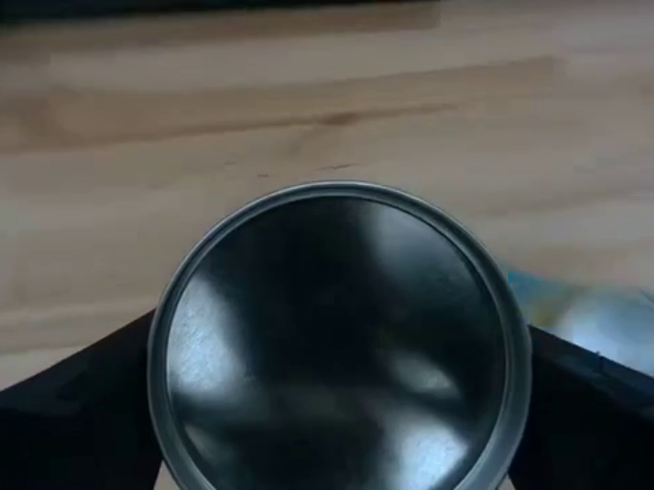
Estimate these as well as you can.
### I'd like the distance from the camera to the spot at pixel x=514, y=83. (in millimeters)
277 mm

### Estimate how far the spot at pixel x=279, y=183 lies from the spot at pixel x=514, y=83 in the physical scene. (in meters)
0.155 m

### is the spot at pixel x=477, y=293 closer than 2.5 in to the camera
No

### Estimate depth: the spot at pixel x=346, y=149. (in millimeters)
261 mm

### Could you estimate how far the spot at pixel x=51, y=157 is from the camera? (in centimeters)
23.1 cm

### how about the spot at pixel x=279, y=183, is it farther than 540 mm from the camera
No

